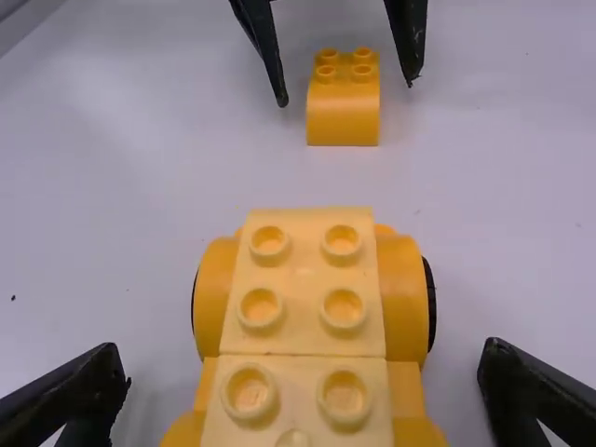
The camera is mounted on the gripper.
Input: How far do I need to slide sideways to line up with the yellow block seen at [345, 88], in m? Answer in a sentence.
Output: Measured left/right from the fingertips, the yellow block seen at [345, 88] sits 0.02 m right.
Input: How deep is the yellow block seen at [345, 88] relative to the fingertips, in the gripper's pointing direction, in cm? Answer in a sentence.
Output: Moving straight along its axis, the tool tip reaches the level of the yellow block seen at [345, 88] after 10 cm.
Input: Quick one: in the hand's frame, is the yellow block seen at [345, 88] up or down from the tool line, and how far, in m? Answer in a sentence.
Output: For the arm to point straight at the yellow block seen at [345, 88], its up/down shift in the gripper's frame is 0.06 m up.
